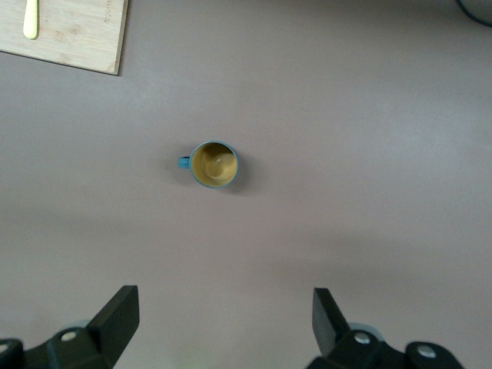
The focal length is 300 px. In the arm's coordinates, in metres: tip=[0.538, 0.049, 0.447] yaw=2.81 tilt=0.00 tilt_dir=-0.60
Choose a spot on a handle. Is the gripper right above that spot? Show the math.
Handle: at (183, 161)
Going straight down, the gripper lands at: (241, 189)
Gap right in the picture ≈ -0.099 m
Gap up in the picture ≈ 0.061 m
Picture right, in the arm's axes = (cos(yaw), sin(yaw)) = (cos(2.81), sin(2.81)) = (-0.946, 0.326)
Picture up, in the arm's axes = (-sin(yaw), cos(yaw)) = (-0.326, -0.946)
Move = gap right × picture right + gap up × picture up = -0.099 × (-0.946, 0.326) + 0.061 × (-0.326, -0.946) = (0.074, -0.090) m
New position = tip + move = (0.538, 0.049) + (0.074, -0.090) = (0.612, -0.041) m
Distance to move = √(0.074² + (-0.090)²) = 0.117 m
Lined up (within 0.02 m)? 0.117 ≥ 0.02, so no
